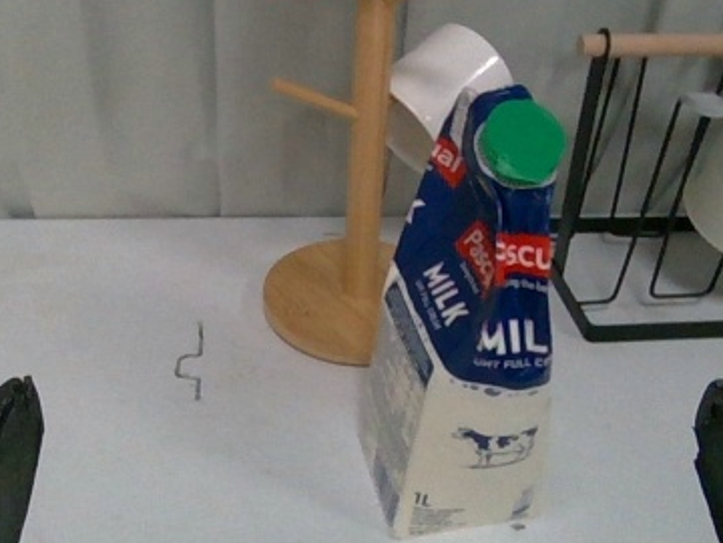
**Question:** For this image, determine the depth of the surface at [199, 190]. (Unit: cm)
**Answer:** 58.7 cm

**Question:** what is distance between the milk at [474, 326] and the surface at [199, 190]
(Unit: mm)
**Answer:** 328 mm

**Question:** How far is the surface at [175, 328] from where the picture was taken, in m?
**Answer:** 0.505 m

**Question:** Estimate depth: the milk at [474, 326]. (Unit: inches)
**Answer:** 12.4 in

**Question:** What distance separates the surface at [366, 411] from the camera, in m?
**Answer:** 0.430 m

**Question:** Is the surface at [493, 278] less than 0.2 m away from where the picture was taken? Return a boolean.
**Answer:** false

